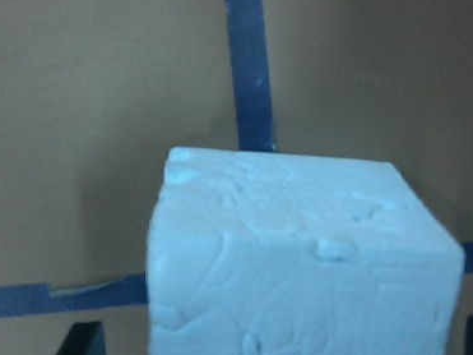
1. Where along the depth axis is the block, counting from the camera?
10.9 cm.
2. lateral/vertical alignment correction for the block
Right: 0.1 cm / up: 3.4 cm.
